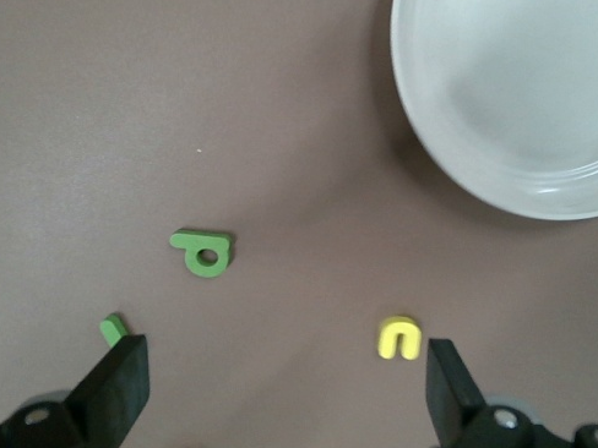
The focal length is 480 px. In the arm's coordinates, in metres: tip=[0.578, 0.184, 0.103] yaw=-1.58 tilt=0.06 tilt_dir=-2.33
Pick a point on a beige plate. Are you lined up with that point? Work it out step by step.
Beige plate: at (553, 65)
Spot straight below the gripper: (293, 251)
Error right in the picture: about 0.144 m
Error up in the picture: about 0.103 m
Picture right, in the arm's axes = (cos(yaw), sin(yaw)) = (cos(-1.58), sin(-1.58)) = (-0.009, -1.000)
Picture up, in the arm's axes = (-sin(yaw), cos(yaw)) = (1.000, -0.009)
Move = error right * picture right + error up * picture up = 0.144 * (-0.009, -1.000) + 0.103 * (1.000, -0.009) = (0.102, -0.145) m
Goal = tip + move = (0.578, 0.184) + (0.102, -0.145) = (0.680, 0.039) m
Distance to move = sqrt(0.102^2 + (-0.145)^2) = 0.177 m
Lined up (within 0.02 m)? 0.177 >= 0.02, so no
